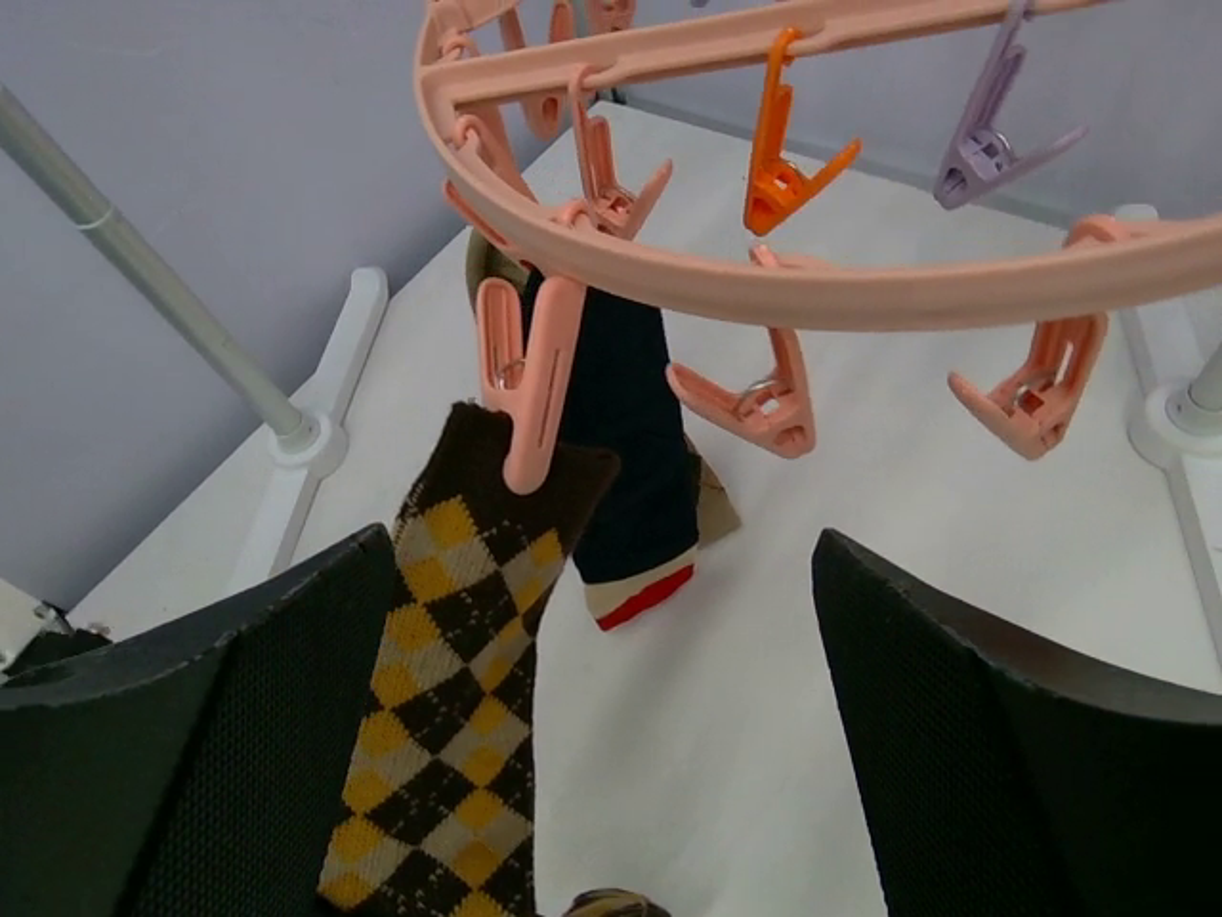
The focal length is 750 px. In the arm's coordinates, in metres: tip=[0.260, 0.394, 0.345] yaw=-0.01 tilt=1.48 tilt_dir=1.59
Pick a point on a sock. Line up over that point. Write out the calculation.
Sock: at (434, 835)
Where the gripper would land: (745, 818)
Gap right in the image ≈ -0.074 m
Gap up in the image ≈ -0.038 m
Image right, in the arm's axes = (cos(yaw), sin(yaw)) = (cos(-0.01), sin(-0.01)) = (1.000, -0.010)
Image up, in the arm's axes = (-sin(yaw), cos(yaw)) = (0.010, 1.000)
Move = gap right * image right + gap up * image up = -0.074 * (1.000, -0.010) + (-0.038) * (0.010, 1.000) = (-0.074, -0.037) m
Goal = tip + move = (0.260, 0.394) + (-0.074, -0.037) = (0.186, 0.357) m
Distance to move = sqrt((-0.074)^2 + (-0.037)^2) = 0.083 m
Lined up before moving (within 0.02 m)? 0.083 >= 0.02, so no
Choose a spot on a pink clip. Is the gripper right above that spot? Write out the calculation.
Pink clip: at (621, 211)
Where the gripper would land: (745, 818)
Gap right in the image ≈ -0.005 m
Gap up in the image ≈ 0.154 m
Image right, in the arm's axes = (cos(yaw), sin(yaw)) = (cos(-0.01), sin(-0.01)) = (1.000, -0.010)
Image up, in the arm's axes = (-sin(yaw), cos(yaw)) = (0.010, 1.000)
Move = gap right * image right + gap up * image up = -0.005 * (1.000, -0.010) + 0.154 * (0.010, 1.000) = (-0.003, 0.154) m
Goal = tip + move = (0.260, 0.394) + (-0.003, 0.154) = (0.257, 0.548) m
Distance to move = sqrt((-0.003)^2 + 0.154^2) = 0.154 m
Lined up (within 0.02 m)? 0.154 >= 0.02, so no
